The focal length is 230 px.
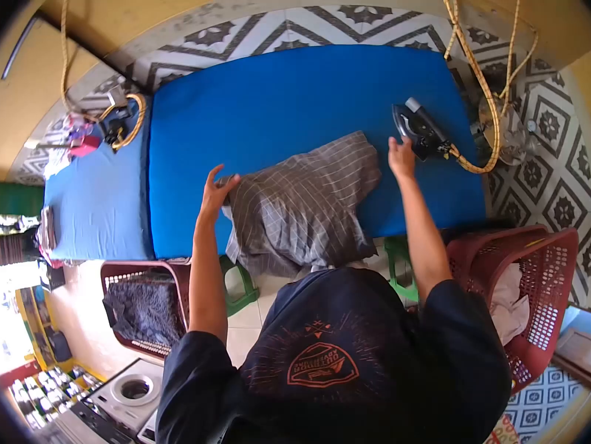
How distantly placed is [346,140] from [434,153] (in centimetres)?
28.8

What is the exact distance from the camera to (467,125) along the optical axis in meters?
0.585

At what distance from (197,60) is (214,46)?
0.092 metres

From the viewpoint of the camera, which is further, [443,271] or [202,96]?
[202,96]

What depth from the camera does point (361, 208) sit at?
62.3 centimetres

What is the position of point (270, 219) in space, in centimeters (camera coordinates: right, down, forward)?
(-6.7, -0.6, 60.4)

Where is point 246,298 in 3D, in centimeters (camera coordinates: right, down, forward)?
(-26.8, 41.4, 117.5)

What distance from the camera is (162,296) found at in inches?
26.96

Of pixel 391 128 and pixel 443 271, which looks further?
pixel 391 128

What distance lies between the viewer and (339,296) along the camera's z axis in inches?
14.58

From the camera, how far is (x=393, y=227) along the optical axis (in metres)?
0.650

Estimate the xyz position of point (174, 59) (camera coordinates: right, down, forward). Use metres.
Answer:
(-0.441, -0.568, 0.573)

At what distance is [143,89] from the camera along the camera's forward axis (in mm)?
652

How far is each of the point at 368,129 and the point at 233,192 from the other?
0.519 m

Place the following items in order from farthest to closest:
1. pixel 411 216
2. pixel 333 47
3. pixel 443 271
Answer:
1. pixel 333 47
2. pixel 411 216
3. pixel 443 271

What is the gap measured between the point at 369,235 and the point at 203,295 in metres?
0.471

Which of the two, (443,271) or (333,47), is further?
(333,47)

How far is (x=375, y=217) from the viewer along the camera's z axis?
63.4cm

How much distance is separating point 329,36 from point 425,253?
73.3 centimetres

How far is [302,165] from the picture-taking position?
2.023 ft

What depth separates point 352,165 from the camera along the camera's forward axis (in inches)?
22.81

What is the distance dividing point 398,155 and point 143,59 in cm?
89.3

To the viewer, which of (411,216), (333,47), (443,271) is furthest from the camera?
(333,47)
